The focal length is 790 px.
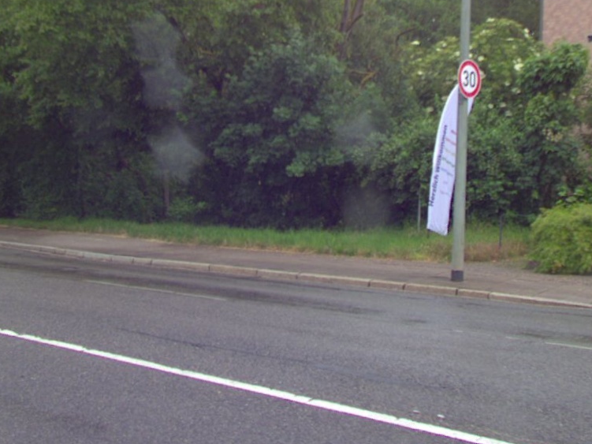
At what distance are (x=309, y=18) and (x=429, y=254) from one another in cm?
974

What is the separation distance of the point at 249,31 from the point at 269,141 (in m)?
2.97

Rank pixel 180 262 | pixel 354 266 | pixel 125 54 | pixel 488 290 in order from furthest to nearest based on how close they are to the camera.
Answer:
pixel 125 54 > pixel 180 262 > pixel 354 266 > pixel 488 290

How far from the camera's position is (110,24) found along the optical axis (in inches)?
783

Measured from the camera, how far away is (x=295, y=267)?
1521 centimetres

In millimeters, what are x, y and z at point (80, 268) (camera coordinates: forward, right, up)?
(15647, -4347, -900)

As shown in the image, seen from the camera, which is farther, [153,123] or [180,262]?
[153,123]

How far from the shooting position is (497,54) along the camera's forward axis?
20.5 metres

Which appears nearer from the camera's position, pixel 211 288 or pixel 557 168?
pixel 211 288

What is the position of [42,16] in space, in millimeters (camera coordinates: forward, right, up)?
(19062, -6375, 5001)

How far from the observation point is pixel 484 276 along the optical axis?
13.7 meters

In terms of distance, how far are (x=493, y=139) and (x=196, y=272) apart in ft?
25.0

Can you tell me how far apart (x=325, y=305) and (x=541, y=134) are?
933cm

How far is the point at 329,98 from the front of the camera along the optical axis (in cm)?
2431

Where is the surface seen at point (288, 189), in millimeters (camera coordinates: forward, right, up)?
(21012, -222, 842)

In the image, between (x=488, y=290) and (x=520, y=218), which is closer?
(x=488, y=290)

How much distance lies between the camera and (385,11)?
43402 mm

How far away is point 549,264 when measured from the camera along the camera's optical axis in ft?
45.4

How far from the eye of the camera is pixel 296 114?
20.0 m

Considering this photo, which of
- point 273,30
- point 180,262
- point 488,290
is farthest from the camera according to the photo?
point 273,30

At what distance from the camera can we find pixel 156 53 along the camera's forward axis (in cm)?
2167

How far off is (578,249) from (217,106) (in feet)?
35.1

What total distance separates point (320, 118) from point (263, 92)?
5.36ft
